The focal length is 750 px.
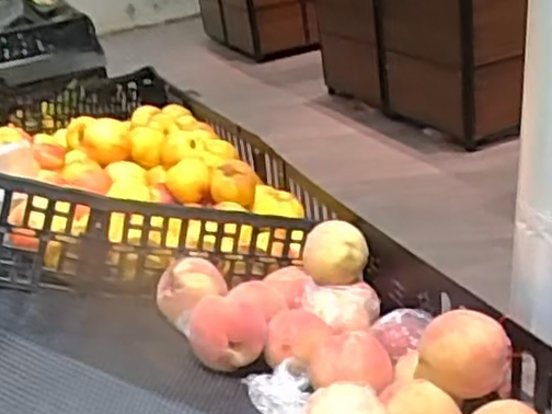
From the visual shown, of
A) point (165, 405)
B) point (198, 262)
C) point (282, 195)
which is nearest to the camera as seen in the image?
point (165, 405)

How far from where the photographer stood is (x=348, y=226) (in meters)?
0.850

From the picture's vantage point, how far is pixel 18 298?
764 mm

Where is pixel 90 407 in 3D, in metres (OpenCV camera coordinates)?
(-0.162, 0.175, 0.646)

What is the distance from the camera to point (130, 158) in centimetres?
119.1

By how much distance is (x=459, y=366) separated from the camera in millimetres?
613

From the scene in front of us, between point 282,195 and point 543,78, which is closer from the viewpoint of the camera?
point 543,78

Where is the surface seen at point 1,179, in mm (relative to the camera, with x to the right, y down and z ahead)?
(-269, -27, 749)

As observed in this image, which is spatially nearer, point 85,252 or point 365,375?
point 365,375

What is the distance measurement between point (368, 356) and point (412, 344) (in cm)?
6.9

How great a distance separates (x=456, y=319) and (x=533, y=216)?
4.42 inches

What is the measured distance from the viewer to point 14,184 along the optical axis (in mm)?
755

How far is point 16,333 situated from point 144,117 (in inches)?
28.30

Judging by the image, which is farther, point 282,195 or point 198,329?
point 282,195

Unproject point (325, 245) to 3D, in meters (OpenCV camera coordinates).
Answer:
(0.055, 0.043, 0.832)

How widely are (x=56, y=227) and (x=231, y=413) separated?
280 millimetres

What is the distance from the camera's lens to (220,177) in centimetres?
105.6

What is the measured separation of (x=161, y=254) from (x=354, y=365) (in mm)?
261

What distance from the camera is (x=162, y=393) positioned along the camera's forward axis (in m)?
0.669

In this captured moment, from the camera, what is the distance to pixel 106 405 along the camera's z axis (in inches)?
25.58

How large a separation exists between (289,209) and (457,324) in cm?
41.9

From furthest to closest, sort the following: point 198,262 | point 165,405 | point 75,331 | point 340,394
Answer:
1. point 198,262
2. point 75,331
3. point 165,405
4. point 340,394

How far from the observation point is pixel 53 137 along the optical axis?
1.280 metres
